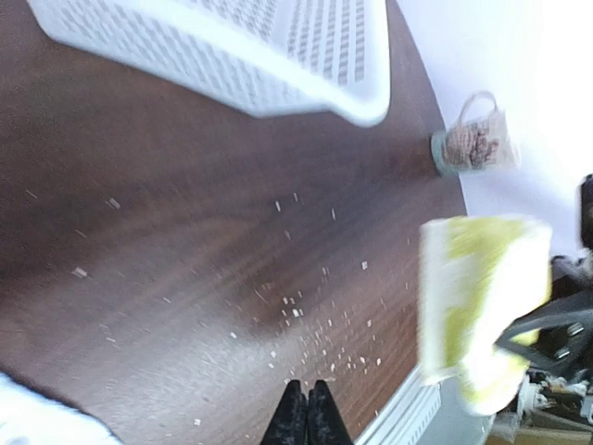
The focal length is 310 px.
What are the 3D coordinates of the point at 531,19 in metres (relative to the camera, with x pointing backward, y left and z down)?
(-0.393, -0.436, -0.407)

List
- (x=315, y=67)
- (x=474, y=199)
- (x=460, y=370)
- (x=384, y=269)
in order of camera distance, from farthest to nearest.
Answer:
(x=474, y=199) → (x=384, y=269) → (x=315, y=67) → (x=460, y=370)

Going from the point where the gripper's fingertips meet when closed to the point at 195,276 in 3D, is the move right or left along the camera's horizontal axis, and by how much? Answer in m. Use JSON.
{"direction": "left", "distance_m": 0.076}

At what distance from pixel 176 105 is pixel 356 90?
0.128m

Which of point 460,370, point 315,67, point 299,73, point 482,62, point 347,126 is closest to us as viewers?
point 299,73

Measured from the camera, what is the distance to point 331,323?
0.943ft

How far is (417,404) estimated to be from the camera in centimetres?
39.0

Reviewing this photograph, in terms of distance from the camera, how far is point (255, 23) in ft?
0.804

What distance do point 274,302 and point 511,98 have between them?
0.593 m

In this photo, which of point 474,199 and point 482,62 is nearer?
point 482,62

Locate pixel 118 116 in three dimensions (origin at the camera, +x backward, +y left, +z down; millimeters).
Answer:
(-172, 124, -77)

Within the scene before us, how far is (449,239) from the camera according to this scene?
0.606 ft

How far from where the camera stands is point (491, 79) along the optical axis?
502 millimetres

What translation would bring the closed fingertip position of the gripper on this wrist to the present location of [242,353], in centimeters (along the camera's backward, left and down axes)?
(-12.8, 4.8, 3.9)

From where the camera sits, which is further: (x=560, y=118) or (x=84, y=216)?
(x=560, y=118)

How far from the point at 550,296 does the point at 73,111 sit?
33.8cm

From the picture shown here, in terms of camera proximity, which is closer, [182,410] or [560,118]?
[182,410]

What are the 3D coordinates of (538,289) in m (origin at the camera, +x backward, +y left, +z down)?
(-0.151, -0.143, 0.035)

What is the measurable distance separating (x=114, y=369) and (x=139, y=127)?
0.520 feet

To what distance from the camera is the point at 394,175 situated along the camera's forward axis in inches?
15.20

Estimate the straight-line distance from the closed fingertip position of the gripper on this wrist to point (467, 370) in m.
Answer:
0.124

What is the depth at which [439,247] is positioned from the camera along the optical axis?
0.187 m

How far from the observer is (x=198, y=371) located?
19.6 cm

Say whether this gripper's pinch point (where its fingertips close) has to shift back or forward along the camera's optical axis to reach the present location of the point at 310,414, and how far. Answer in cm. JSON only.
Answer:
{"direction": "back", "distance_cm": 2.0}

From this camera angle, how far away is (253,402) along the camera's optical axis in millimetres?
222

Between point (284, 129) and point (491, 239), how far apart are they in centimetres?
19.3

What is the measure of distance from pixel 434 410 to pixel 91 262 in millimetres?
517
